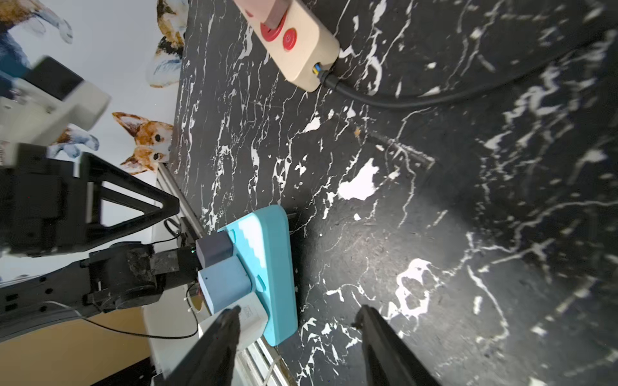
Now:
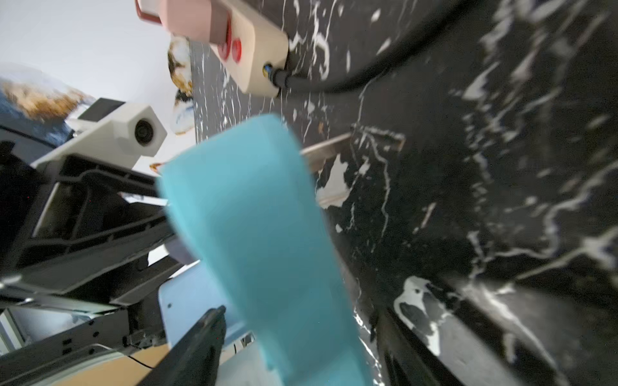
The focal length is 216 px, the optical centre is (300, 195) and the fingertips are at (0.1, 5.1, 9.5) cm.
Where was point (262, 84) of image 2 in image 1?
[308, 78]
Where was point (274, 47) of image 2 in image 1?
[329, 51]
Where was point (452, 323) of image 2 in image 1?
[441, 291]
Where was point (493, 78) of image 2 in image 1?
[505, 140]
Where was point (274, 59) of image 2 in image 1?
[324, 61]
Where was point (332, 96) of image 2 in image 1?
[376, 111]
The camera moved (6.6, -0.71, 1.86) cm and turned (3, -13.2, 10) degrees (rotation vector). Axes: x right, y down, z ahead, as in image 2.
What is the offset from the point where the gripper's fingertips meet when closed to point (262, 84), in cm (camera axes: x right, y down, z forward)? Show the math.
Same point in image 1: (308, 78)
Lens distortion: small
Corrected for the turn = (308, 78) rotated by (-3, 13.2, -10) degrees = (338, 86)
Shift in x = 338 - 262 = 76 px
Pixels from centre = 338 - 300 = 38 px
Depth = (focal length * move right - pixels from centre * move ahead) / shift = (216 * 6.6 - 38 * 1.86) / 76 = (1425.6 - 70.68) / 76 = 1354.92 / 76 = 17.8 cm
Right of the camera ≈ -3.2 cm
Down from the camera ≈ -8.6 cm
Offset = (right, down, depth) - fingertips = (-3.2, -8.6, 17.8) - (0.1, 5.1, 9.5) = (-3.3, -13.7, 8.3) cm
Between the fingers? no
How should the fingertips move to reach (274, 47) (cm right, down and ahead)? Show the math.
Same point in image 1: (329, 51)
Lens distortion: small
Corrected for the turn = (329, 51) rotated by (-3, 13.2, -10) degrees = (354, 54)
Shift in x = 354 - 274 = 80 px
Pixels from centre = 354 - 300 = 54 px
Depth = (focal length * move right - pixels from centre * move ahead) / shift = (216 * 6.6 - 54 * 1.86) / 80 = (1425.6 - 100.44) / 80 = 1325.16 / 80 = 16.6 cm
Right of the camera ≈ -2.0 cm
Down from the camera ≈ -10.6 cm
Offset = (right, down, depth) - fingertips = (-2.0, -10.6, 16.6) - (0.1, 5.1, 9.5) = (-2.1, -15.7, 7.1) cm
Between the fingers? no
